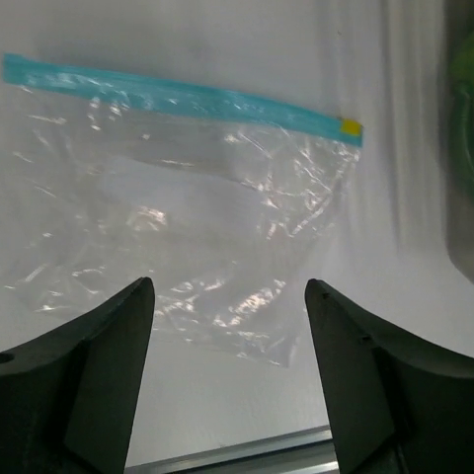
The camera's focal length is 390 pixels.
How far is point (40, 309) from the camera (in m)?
0.291
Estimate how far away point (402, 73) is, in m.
0.260
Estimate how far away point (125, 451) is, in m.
0.112
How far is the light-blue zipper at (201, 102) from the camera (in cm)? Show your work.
True size ≈ 24.0 cm
Edges: (3, 69), (361, 130)
Size in pixels = sqrt((361 - 3)^2 + (130 - 69)^2) = 363 px
Depth = focal length * true size / size in pixels = 390 * 24.0 / 363 = 25.8 cm
